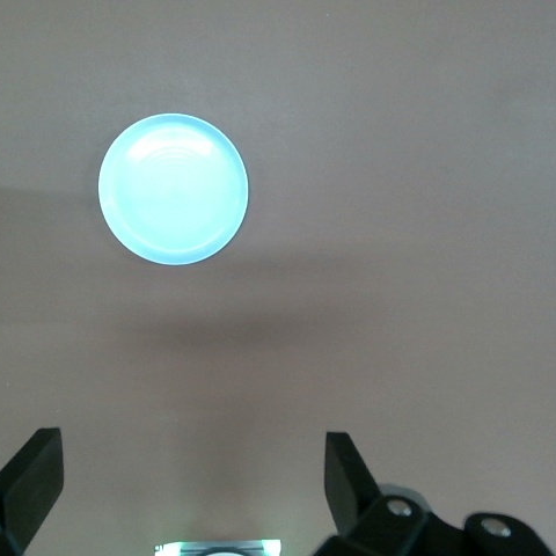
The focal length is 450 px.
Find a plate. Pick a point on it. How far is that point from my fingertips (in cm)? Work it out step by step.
Where the fingertips would meet: pixel (198, 443), depth ≈ 16.4 cm
Plate: pixel (172, 176), depth ≈ 56.7 cm
Forward = object depth - fingertip depth = 56.7 - 16.4 = 40.3 cm
Right of the fingertips ≈ -6.0 cm
Down from the fingertips ≈ -19.0 cm
Distance = √(forward² + right² + down²) = √(40.3² + (-6.0)² + (-19.0)²) = 45.0 cm
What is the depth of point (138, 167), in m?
0.562
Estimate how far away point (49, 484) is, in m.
0.141
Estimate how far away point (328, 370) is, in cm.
63.7
